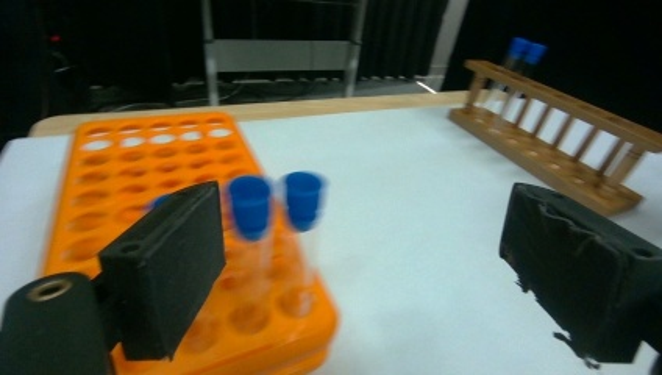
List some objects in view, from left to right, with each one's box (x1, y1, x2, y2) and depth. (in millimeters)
- tube with blue cap: [228, 175, 272, 334], 111 mm
- tube with blue cap: [281, 172, 325, 317], 126 mm
- wooden test tube rack: [450, 61, 662, 216], 346 mm
- tube with blue cap: [481, 38, 531, 116], 414 mm
- tube with blue cap: [495, 42, 546, 127], 394 mm

